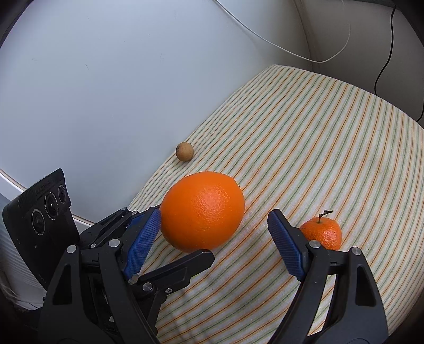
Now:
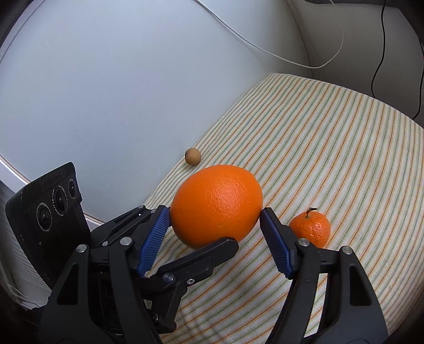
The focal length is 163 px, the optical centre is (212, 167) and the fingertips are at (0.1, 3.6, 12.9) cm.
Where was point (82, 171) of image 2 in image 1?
[69, 173]
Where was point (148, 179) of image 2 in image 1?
[135, 176]
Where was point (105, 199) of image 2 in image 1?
[93, 199]
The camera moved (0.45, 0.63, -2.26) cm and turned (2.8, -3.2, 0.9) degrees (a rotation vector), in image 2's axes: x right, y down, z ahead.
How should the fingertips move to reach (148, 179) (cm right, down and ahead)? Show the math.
In image 1: (135, 176)
Lens distortion: small
Corrected for the turn = (135, 176) rotated by (-2.8, 3.2, -0.9) degrees = (146, 185)
Disparity in y = 185 - 179 = 6 px, too small to triangulate
Estimated depth ≈ 26.4 cm
Right of the camera ≈ -11.0 cm
Down from the camera ≈ 2.0 cm
Offset = (right, down, depth) - fingertips = (-11.0, 2.0, 26.4) - (0.1, 3.6, 12.9) = (-11.1, -1.6, 13.5) cm
Between the fingers? no
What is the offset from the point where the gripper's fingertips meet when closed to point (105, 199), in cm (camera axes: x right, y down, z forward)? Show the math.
In image 1: (93, 199)
Lens distortion: too large to triangulate
Estimated depth ≈ 23.7 cm
Right of the camera ≈ -18.8 cm
Down from the camera ≈ 5.7 cm
Offset = (right, down, depth) - fingertips = (-18.8, 5.7, 23.7) - (0.1, 3.6, 12.9) = (-18.9, 2.1, 10.8) cm
Between the fingers? no
